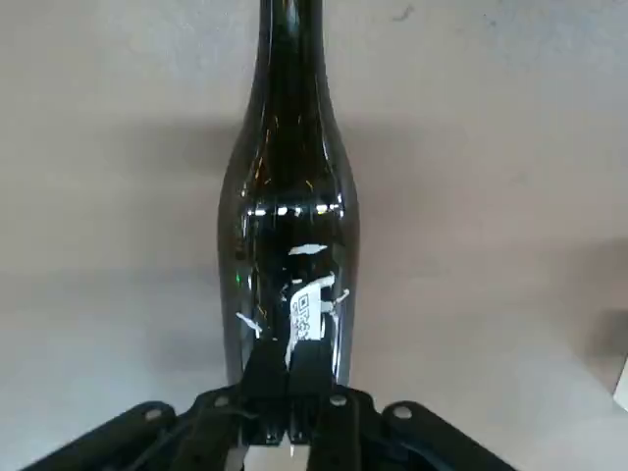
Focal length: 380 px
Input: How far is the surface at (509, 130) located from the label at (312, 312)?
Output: 19.3 centimetres
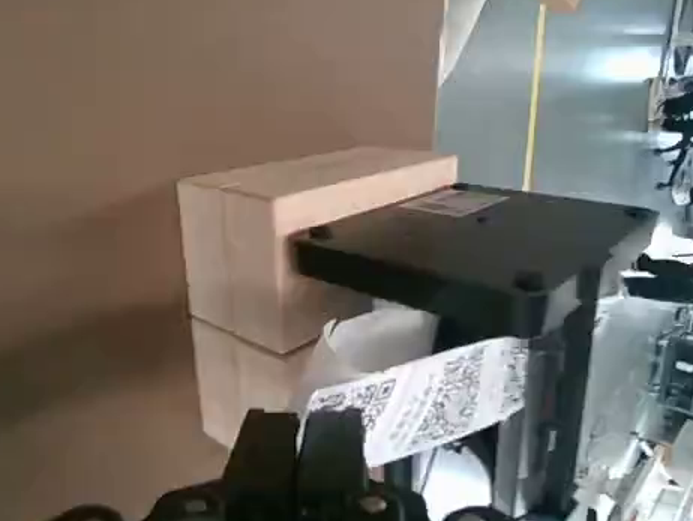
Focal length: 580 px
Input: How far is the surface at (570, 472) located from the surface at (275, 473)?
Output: 27.1 centimetres
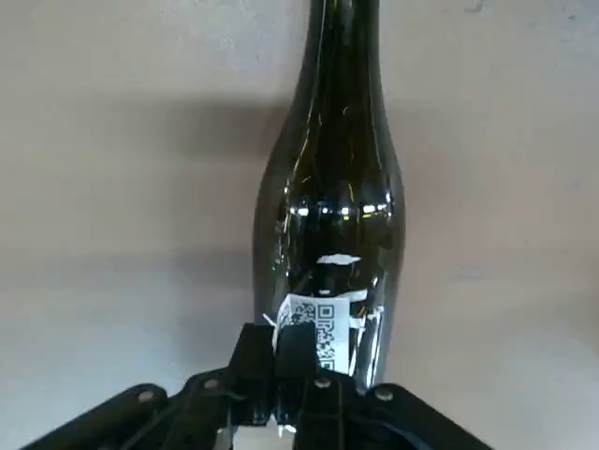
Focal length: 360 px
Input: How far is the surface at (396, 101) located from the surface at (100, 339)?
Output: 27.0 centimetres
